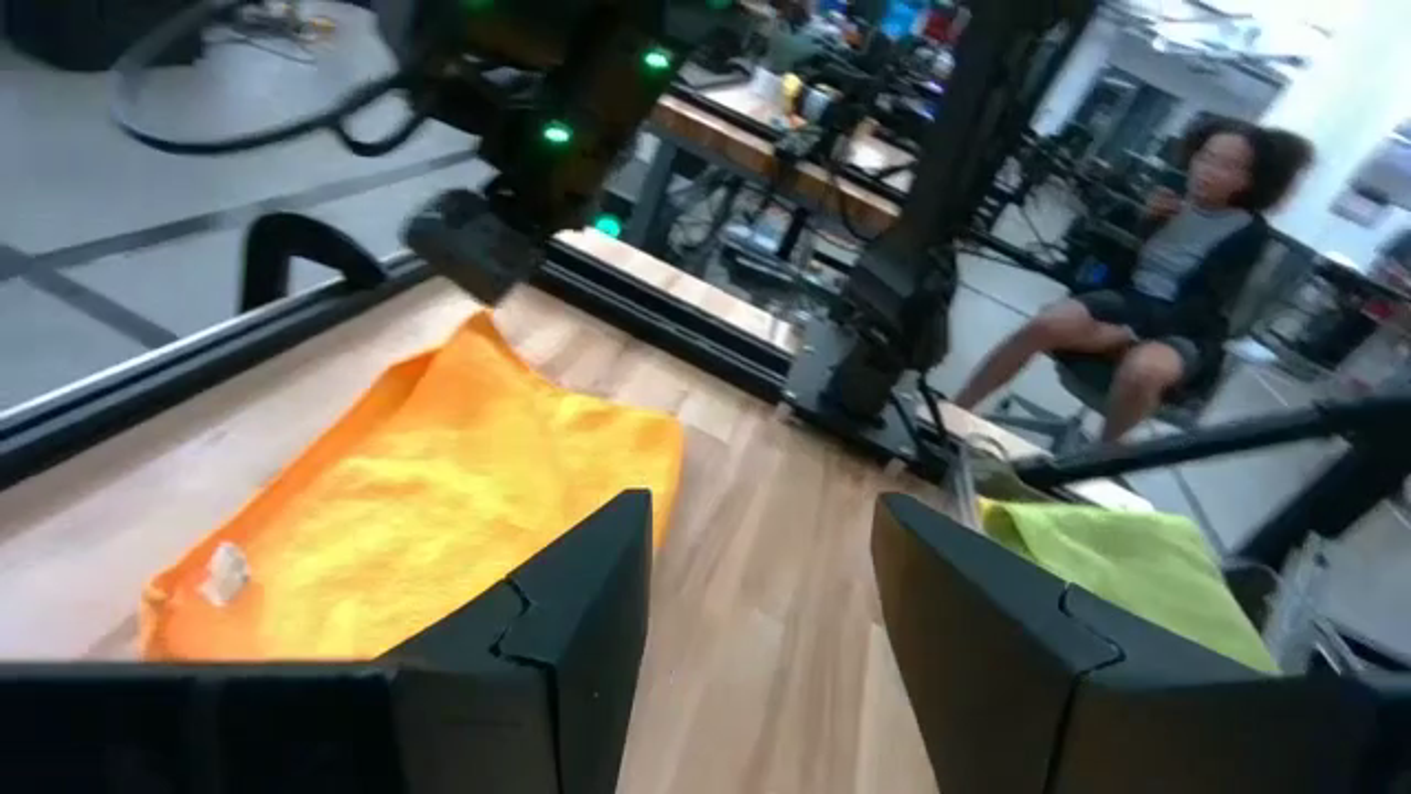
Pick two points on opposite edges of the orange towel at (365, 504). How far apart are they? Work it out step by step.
Physical size ≈ 28.4 cm
Opposite edges: (146, 587), (631, 405)
Size in the image = √((631 - 146)² + (587 - 405)²) = 518 px
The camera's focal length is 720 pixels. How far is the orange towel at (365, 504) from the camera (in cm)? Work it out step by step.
Depth = focal length · physical size / size in the image = 720 · 28.4 / 518 = 39.5 cm
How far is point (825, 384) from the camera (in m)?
0.635
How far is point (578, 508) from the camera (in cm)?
43.0
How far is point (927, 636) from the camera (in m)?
0.085
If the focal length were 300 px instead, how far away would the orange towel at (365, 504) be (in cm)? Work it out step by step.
Depth = focal length · physical size / size in the image = 300 · 28.4 / 518 = 16.4 cm
